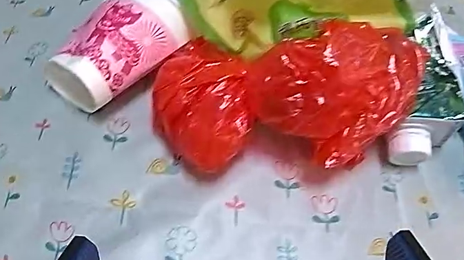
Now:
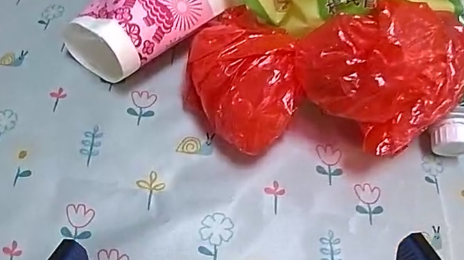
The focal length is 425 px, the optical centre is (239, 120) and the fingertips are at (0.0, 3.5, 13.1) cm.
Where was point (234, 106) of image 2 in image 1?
[191, 130]
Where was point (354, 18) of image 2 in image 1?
[297, 43]
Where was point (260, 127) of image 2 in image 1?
[215, 148]
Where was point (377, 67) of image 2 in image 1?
[318, 87]
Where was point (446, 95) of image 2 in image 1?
[391, 109]
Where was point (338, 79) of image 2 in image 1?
[283, 100]
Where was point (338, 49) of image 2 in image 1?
[282, 72]
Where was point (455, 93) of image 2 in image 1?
[400, 106]
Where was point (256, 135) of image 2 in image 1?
[212, 155]
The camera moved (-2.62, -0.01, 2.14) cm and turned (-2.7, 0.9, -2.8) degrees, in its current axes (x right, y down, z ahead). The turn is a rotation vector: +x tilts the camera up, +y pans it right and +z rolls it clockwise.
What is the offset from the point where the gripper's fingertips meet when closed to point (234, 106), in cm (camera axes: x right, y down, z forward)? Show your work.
Same point in image 1: (191, 130)
Lens distortion: small
With the camera's turn undone = (191, 130) rotated by (2.7, -0.9, 2.8) degrees = (184, 107)
Disparity in x = 184 - 234 = -50 px
Pixels from centre = 184 - 239 = -55 px
Depth = (focal length × move right - pixels from centre × move ahead) / disparity = (425 × (-2.62) - (-55) × 2.14) / (-50) = (-1113.5 - (-117.7)) / (-50) = -995.8 / (-50) = 19.9 cm
Right of the camera = (x - centre x) × depth / focal length = (234 - 239) × 19.9 / 425 = -0.2 cm
Down from the camera = (y - centre y) × depth / focal length = (106 - 120) × 19.9 / 425 = -0.7 cm
From the fingertips = (right, down, depth) - fingertips = (-0.2, -0.7, 19.9) - (0.0, 3.5, 13.1) = (-0.2, -4.2, 6.8) cm
If I closed now, would that point be between the fingertips? no
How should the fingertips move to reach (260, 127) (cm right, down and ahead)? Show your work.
Same point in image 1: (215, 148)
Lens distortion: small
With the camera's turn undone = (215, 148) rotated by (2.7, -0.9, 2.8) degrees = (208, 127)
Disparity in x = 208 - 260 = -52 px
Pixels from centre = 208 - 239 = -31 px
Depth = (focal length × move right - pixels from centre × move ahead) / disparity = (425 × (-2.62) - (-31) × 2.14) / (-52) = (-1113.5 - (-66.34)) / (-52) = -1047.16 / (-52) = 20.1 cm
Right of the camera = (x - centre x) × depth / focal length = (260 - 239) × 20.1 / 425 = 1.0 cm
Down from the camera = (y - centre y) × depth / focal length = (127 - 120) × 20.1 / 425 = 0.3 cm
From the fingertips = (right, down, depth) - fingertips = (1.0, 0.3, 20.1) - (0.0, 3.5, 13.1) = (1.0, -3.2, 7.0) cm
If I closed now, would that point be between the fingertips? no
